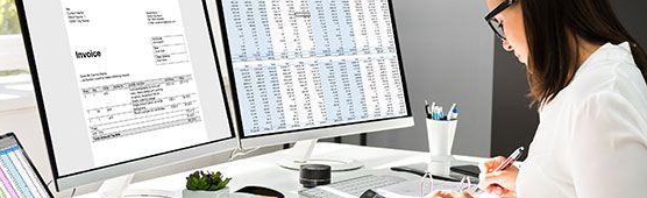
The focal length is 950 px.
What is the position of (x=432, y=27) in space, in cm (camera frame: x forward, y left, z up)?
(356, -41, 27)

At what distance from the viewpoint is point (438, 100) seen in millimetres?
3612

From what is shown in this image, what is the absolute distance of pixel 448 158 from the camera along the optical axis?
2.36 meters

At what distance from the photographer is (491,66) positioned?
3.43 meters

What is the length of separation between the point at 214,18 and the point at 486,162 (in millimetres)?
1610

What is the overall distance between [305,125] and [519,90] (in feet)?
3.42

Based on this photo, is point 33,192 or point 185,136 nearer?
point 33,192

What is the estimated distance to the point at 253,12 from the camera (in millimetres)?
2165

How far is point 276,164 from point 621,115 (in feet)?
3.77

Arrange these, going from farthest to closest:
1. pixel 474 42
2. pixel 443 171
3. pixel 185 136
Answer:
pixel 474 42, pixel 443 171, pixel 185 136

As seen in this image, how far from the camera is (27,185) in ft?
4.89

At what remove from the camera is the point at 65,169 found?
164 cm

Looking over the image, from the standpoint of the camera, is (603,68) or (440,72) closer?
(603,68)

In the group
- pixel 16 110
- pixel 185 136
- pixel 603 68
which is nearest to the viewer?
pixel 603 68

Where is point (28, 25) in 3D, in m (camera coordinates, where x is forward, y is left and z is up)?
(1.62, 0.50, 0.13)

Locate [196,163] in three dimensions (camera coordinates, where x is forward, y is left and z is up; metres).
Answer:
(3.29, 0.44, -0.22)

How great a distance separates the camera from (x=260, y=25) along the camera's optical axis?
2170 mm

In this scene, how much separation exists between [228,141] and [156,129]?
0.74 feet

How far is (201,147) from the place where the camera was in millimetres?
1924

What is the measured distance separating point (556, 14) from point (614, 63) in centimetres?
12

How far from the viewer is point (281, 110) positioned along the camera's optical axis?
2179mm

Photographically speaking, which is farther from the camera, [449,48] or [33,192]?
[449,48]

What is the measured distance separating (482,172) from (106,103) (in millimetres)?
824
